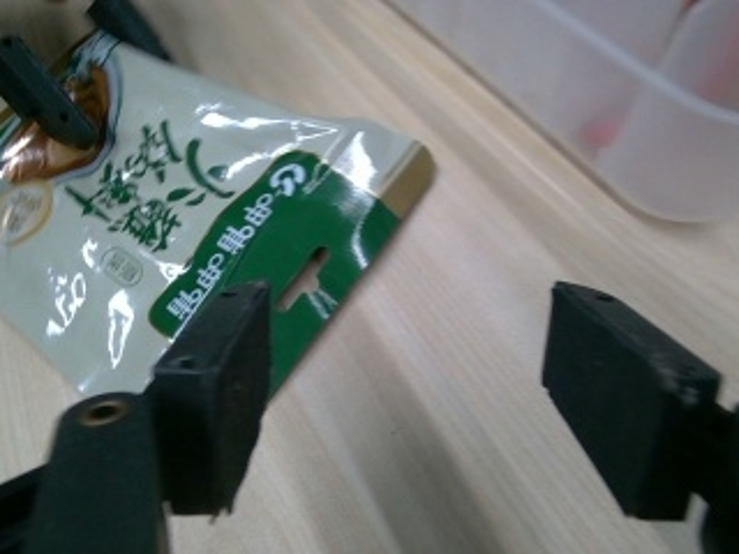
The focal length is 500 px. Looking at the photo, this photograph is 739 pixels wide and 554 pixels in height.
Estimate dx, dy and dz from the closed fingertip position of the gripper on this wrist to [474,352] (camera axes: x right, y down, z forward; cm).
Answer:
(2.4, 1.5, 3.4)

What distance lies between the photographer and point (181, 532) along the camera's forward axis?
12.6 cm

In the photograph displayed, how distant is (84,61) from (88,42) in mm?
11

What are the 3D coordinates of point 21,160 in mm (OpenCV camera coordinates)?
(-139, -47, 196)

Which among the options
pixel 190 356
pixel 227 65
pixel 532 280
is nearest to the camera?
pixel 190 356

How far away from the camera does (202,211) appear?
0.170m

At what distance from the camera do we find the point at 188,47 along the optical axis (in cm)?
23.3

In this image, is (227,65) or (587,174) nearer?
(587,174)

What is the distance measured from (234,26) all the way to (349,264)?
5.98 inches

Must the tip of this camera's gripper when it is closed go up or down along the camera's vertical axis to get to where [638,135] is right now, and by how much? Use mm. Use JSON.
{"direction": "up", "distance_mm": 45}

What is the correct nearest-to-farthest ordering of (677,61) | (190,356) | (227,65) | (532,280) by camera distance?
(190,356) < (677,61) < (532,280) < (227,65)

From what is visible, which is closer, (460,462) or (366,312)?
(460,462)

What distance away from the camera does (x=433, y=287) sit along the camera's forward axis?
0.519 feet

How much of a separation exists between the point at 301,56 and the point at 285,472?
0.570 ft

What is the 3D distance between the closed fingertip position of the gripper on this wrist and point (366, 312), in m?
0.044

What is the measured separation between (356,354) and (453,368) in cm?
2.8

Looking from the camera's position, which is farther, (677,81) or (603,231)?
(603,231)

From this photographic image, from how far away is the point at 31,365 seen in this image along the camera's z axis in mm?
156

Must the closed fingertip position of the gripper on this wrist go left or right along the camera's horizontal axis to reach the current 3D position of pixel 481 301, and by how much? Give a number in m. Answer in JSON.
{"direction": "right", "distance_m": 0.028}

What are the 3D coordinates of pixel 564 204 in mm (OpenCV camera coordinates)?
(65, -24, 169)

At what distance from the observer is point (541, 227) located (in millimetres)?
166

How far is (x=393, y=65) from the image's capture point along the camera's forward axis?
0.212 m

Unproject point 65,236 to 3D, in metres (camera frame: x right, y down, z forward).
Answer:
(-0.111, -0.015, 0.181)

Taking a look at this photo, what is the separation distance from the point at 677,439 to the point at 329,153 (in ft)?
0.443

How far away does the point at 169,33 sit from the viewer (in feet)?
0.790

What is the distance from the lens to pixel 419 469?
132 mm

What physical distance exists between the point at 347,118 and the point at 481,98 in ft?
0.185
